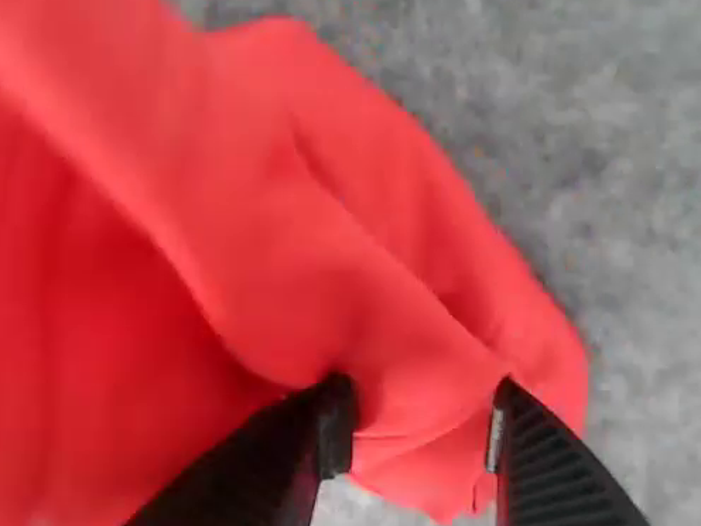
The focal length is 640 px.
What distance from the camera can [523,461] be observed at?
101 millimetres

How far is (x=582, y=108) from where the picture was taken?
0.366ft

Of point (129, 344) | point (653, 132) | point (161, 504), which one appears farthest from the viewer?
point (129, 344)

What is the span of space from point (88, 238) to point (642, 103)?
10.5cm

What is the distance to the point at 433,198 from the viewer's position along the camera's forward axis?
115 mm

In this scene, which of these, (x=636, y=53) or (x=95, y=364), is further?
(x=95, y=364)

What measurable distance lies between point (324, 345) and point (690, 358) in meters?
0.077

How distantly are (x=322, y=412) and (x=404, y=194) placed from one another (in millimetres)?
43

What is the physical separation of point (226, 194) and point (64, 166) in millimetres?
31

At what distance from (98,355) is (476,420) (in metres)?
0.079

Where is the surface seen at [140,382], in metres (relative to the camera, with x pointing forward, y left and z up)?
(0.135, 0.043, -0.025)

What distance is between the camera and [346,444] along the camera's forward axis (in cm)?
12.5

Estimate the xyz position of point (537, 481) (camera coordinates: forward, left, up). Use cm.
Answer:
(9.6, -2.9, -3.4)

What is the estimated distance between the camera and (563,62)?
0.109m

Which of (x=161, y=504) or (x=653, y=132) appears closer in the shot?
(x=161, y=504)

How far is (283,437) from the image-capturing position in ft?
0.359

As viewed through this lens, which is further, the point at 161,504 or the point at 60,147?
the point at 60,147

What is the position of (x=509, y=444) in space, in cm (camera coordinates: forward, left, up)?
(10.6, -2.7, -3.1)

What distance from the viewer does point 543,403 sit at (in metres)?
0.128

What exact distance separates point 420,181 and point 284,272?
31mm

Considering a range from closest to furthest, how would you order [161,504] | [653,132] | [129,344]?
[161,504] < [653,132] < [129,344]

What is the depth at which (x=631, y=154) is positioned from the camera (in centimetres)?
11.4

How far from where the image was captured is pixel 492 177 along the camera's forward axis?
0.118 m
